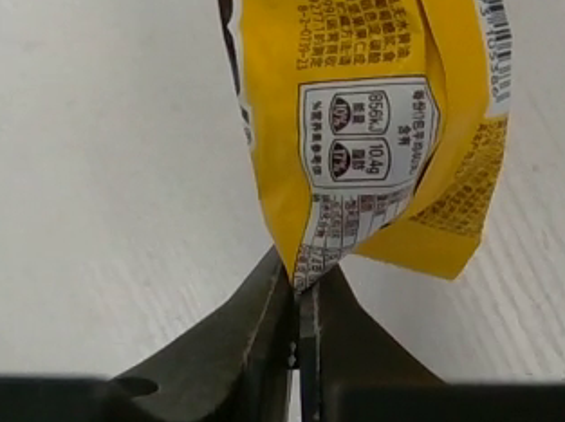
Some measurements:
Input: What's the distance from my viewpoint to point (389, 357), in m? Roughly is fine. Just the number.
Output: 0.09
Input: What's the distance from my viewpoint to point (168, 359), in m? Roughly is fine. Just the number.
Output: 0.09
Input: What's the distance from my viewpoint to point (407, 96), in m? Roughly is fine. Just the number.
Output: 0.11
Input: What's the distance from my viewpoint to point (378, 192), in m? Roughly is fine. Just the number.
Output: 0.12
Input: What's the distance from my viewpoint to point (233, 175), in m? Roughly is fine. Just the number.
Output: 0.23
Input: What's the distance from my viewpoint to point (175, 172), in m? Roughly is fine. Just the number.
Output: 0.24
